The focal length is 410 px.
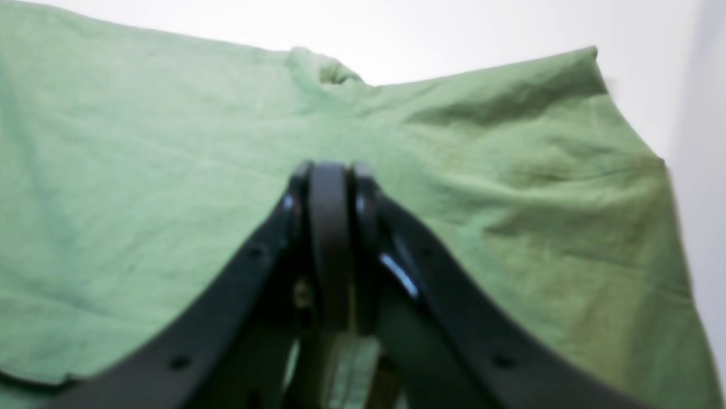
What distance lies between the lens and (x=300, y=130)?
282 mm

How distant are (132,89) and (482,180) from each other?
0.935 feet

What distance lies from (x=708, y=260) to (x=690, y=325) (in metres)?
0.037

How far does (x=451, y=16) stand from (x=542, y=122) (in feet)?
0.367

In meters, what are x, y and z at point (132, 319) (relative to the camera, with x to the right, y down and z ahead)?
(-0.143, 0.071, 0.243)

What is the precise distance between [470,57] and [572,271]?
0.157 meters

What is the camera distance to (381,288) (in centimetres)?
9.4

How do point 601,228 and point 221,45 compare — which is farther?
point 221,45

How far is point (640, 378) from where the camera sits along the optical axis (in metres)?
0.186

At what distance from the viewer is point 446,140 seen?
0.259 meters

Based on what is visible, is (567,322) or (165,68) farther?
(165,68)

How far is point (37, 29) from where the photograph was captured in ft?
1.292

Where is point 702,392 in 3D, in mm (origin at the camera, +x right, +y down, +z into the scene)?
(149, 83, 180)

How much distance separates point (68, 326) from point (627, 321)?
0.319 metres

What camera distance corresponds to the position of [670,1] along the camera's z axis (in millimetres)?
280

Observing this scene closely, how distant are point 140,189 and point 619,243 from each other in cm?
30.0

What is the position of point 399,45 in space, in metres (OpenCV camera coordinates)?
(0.026, -0.115, 0.304)

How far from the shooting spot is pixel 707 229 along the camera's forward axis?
0.212 meters

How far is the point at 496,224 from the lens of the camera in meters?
0.228

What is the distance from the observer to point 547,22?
0.951ft
